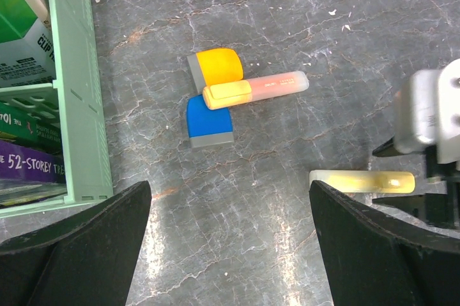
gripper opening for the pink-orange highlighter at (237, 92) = 2 cm
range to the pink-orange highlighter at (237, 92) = 26 cm
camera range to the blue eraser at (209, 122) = 27 cm
